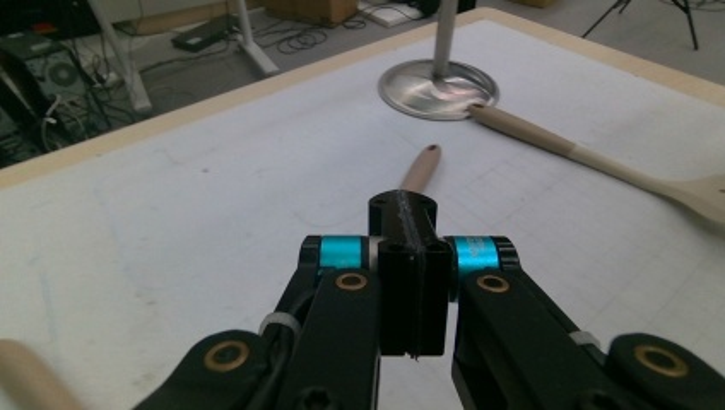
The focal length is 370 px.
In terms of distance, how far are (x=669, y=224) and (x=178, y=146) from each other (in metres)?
0.465

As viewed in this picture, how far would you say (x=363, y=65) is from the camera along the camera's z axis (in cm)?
50.7

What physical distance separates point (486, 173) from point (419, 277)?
0.306m

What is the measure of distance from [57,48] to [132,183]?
134.7cm

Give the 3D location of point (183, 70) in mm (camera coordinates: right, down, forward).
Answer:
(-898, -671, 1852)

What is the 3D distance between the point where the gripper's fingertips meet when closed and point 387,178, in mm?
239

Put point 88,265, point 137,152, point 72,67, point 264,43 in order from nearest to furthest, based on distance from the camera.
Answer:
point 88,265 < point 137,152 < point 72,67 < point 264,43

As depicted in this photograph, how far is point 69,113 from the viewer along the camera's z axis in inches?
53.31

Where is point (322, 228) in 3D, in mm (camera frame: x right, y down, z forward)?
(-34, 20, 309)

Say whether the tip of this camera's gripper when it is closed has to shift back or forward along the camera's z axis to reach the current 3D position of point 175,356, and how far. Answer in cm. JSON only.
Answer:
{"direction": "forward", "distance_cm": 12.4}

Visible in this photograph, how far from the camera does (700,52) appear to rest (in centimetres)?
192.0

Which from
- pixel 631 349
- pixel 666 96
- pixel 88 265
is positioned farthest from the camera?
pixel 666 96

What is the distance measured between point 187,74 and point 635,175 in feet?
6.428

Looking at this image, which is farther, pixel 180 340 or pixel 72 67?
pixel 72 67

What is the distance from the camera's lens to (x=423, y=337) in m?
0.070

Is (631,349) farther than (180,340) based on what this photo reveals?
No

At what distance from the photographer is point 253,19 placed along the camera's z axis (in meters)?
2.296

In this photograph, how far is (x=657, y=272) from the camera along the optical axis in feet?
0.899

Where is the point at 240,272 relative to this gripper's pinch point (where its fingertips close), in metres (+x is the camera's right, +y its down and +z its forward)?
(-0.102, 0.044, 0.167)

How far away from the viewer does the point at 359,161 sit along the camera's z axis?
0.369 m

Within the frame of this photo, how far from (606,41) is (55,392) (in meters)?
2.582

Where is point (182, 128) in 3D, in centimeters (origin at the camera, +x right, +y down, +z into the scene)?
(-20.2, -8.5, 41.3)

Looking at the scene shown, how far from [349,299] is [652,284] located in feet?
0.990

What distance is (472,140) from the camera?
38.7 centimetres

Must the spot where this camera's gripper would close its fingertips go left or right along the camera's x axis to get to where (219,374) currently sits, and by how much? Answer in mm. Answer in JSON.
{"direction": "left", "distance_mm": 26}

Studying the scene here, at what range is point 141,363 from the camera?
0.235 m

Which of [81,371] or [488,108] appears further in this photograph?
[488,108]
